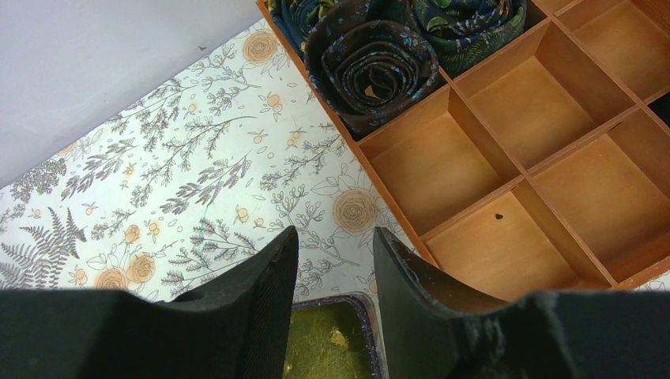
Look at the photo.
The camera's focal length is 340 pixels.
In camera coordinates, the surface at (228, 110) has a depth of 35 cm.
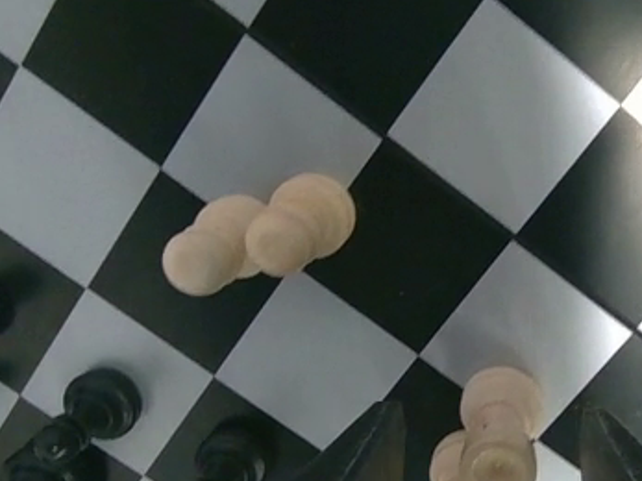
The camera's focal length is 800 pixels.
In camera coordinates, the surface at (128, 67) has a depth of 17 cm.
